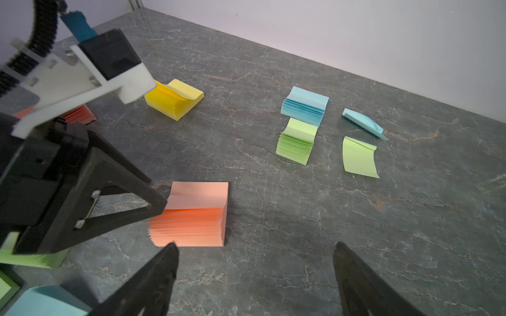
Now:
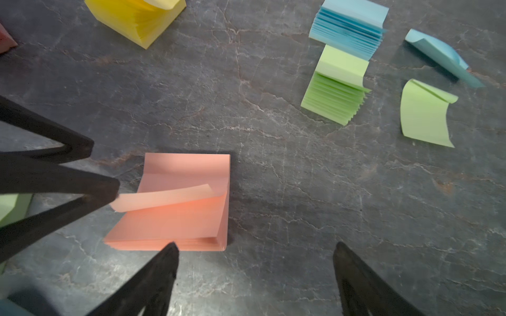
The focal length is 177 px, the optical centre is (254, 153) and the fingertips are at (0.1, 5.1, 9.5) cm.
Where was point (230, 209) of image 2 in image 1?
[227, 218]
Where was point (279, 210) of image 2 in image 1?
[261, 221]
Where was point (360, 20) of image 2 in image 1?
[311, 103]
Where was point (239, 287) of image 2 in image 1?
[232, 277]
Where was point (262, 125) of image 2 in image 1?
[250, 165]
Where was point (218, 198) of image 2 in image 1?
[219, 209]
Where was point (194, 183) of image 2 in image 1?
[203, 201]
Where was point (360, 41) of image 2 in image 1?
[311, 115]
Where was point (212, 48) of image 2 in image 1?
[219, 120]
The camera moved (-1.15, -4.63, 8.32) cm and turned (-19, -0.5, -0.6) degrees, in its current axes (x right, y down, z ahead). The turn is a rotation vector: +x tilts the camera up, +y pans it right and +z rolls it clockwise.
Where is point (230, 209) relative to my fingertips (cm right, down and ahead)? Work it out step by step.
In image 1: (227, 218)
Lens distortion: small
Without the rotation = (227, 218) rotated by (19, 0.5, 0.6) degrees = (230, 156)
Disparity in y = 156 - 209 = -53 px
Pixels from centre = 156 - 153 = 3 px
Depth = (focal length * move down - pixels from centre * move ahead) / disparity = (177 * (-4.63) - 3 * 8.32) / (-53) = (-819.51 - 24.96) / (-53) = -844.47 / (-53) = 15.9 cm
Right of the camera ~ -2.2 cm
Down from the camera ~ 4.6 cm
From the fingertips = (right, down, depth) - fingertips = (-2.2, 4.6, 15.9) - (0.1, 5.1, 9.5) = (-2.3, -0.5, 6.4) cm
Between the fingers? no
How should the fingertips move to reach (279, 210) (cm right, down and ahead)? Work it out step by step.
In image 1: (261, 221)
Lens distortion: small
Without the rotation = (261, 221) rotated by (19, 0.5, 0.6) degrees = (262, 159)
Disparity in y = 159 - 210 = -51 px
Pixels from centre = 159 - 153 = 6 px
Depth = (focal length * move down - pixels from centre * move ahead) / disparity = (177 * (-4.63) - 6 * 8.32) / (-51) = (-819.51 - 49.92) / (-51) = -869.43 / (-51) = 17.0 cm
Right of the camera ~ 2.4 cm
Down from the camera ~ 5.1 cm
From the fingertips = (right, down, depth) - fingertips = (2.4, 5.1, 17.0) - (0.1, 5.1, 9.5) = (2.3, 0.0, 7.5) cm
Between the fingers? no
